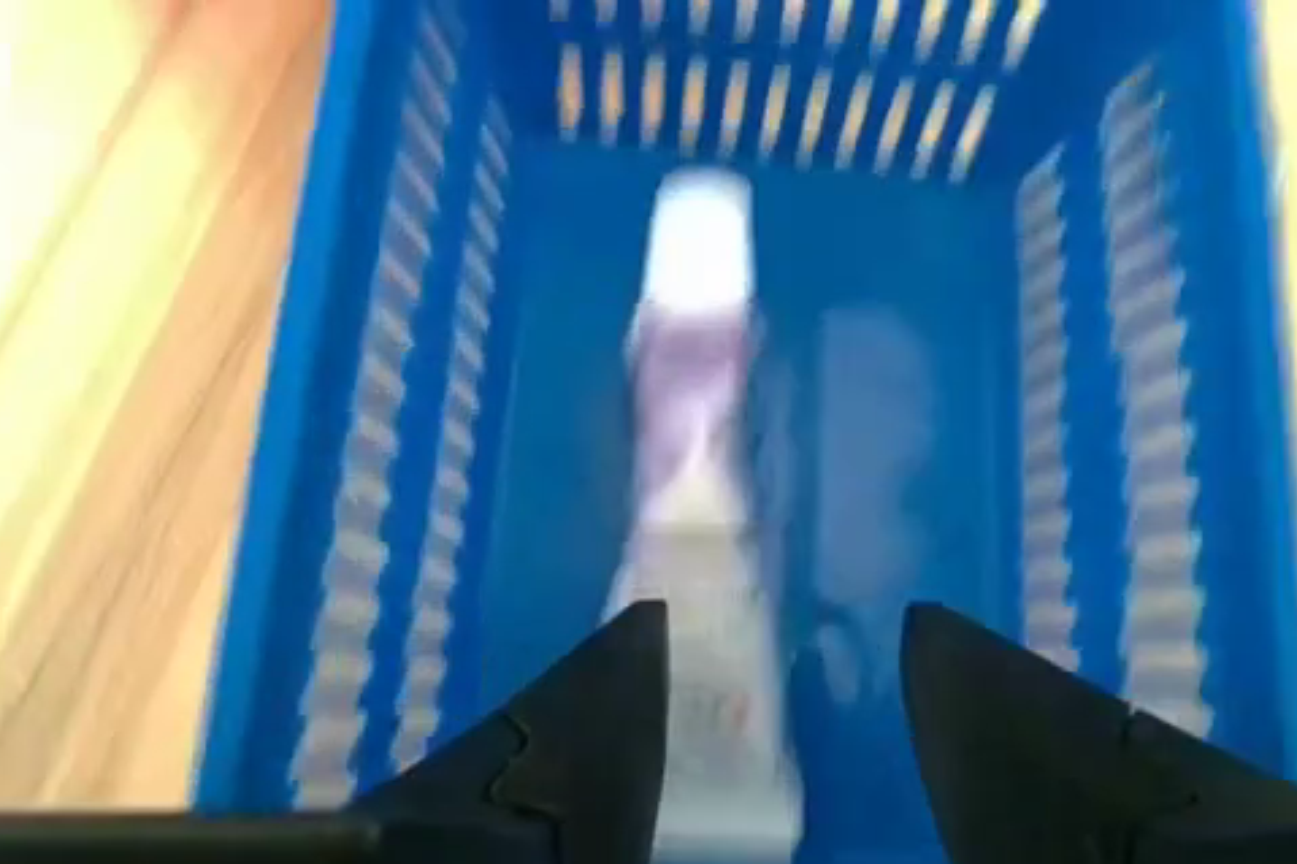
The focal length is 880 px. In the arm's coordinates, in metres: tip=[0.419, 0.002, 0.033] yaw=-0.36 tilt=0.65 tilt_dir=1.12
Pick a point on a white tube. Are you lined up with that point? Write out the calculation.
White tube: at (702, 543)
Where the gripper would land, going straight down: (776, 661)
Error right in the picture ~ -0.011 m
Error up in the picture ~ 0.015 m
Picture right, in the arm's axes = (cos(yaw), sin(yaw)) = (cos(-0.36), sin(-0.36)) = (0.936, -0.352)
Picture up, in the arm's axes = (-sin(yaw), cos(yaw)) = (0.352, 0.936)
Move = error right * picture right + error up * picture up = -0.011 * (0.936, -0.352) + 0.015 * (0.352, 0.936) = (-0.005, 0.018) m
Target = tip + move = (0.419, 0.002) + (-0.005, 0.018) = (0.414, 0.020) m
Distance to move = sqrt((-0.005)**2 + 0.018**2) = 0.019 m
Lined up (within 0.02 m)? 0.019 < 0.02, so yes
